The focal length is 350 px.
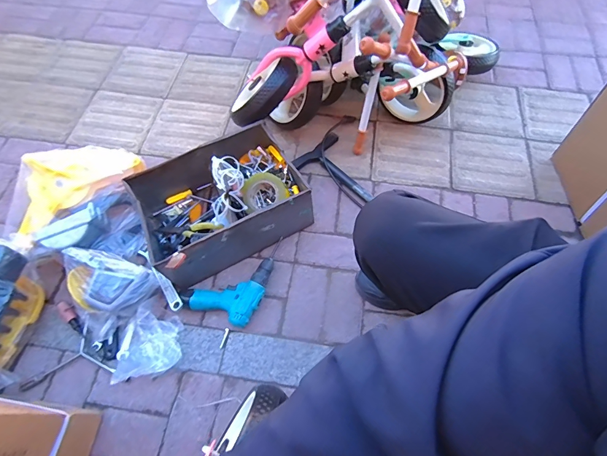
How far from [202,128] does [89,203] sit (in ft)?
1.365

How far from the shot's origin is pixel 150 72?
127.3cm

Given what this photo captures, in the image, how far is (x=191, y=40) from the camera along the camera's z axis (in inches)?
53.41

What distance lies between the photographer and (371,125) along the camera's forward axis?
115.2 centimetres

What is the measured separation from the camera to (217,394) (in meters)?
0.813

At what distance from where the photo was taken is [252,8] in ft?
2.700

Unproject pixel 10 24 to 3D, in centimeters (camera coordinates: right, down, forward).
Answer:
(-110.5, -76.8, 138.9)

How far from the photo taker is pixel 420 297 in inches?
18.60

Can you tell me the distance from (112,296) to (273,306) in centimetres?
36.6

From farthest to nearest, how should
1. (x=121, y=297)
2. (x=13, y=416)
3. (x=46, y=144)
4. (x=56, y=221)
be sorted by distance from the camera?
(x=46, y=144) → (x=56, y=221) → (x=121, y=297) → (x=13, y=416)

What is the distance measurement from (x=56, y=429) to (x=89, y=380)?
17.7cm

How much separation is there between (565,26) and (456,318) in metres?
1.668

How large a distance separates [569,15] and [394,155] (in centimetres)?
104.5

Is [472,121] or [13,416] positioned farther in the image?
[472,121]

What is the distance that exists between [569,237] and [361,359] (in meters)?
0.965

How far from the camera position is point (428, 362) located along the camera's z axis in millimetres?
231

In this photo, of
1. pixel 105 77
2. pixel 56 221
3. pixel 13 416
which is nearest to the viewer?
pixel 13 416

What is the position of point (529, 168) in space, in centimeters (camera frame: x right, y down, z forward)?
(70.8, -18.7, 104.4)

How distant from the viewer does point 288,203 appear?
2.795ft

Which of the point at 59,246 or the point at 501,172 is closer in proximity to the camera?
the point at 59,246

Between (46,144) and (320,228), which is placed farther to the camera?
(46,144)

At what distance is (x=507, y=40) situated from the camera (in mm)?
1313

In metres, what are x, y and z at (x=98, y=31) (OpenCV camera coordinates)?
(-0.775, -0.746, 1.374)
